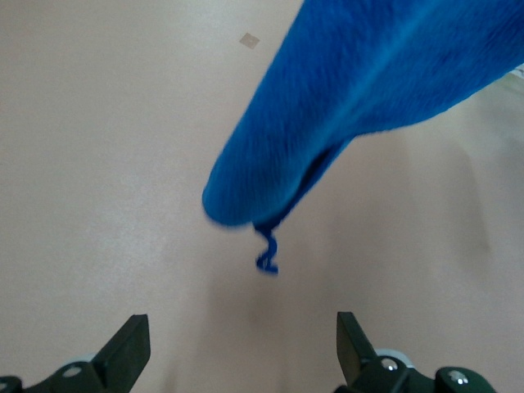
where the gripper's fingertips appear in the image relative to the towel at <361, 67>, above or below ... below
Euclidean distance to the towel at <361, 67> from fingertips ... 0.13 m
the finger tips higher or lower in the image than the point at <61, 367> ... higher
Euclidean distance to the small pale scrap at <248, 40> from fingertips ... 0.44 m
